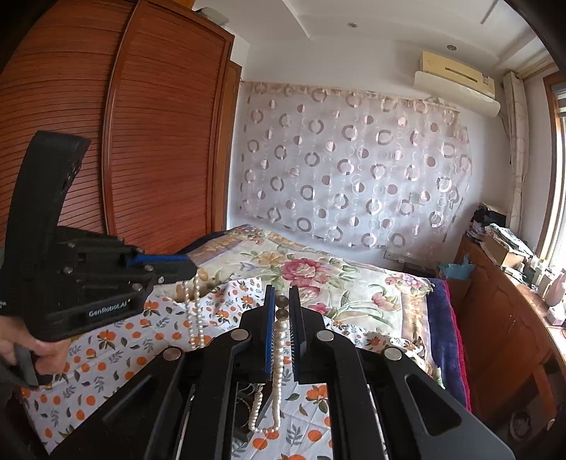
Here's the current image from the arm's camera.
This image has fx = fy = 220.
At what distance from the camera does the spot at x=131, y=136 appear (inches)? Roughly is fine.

28 inches.

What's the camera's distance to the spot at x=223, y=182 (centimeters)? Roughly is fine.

225 centimeters, roughly.

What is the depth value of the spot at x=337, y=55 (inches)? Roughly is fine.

Around 59 inches.

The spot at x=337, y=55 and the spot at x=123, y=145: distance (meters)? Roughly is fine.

About 2.02 meters.

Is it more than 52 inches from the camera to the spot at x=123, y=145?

No

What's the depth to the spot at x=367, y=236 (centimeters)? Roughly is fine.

It's about 199 centimeters away.

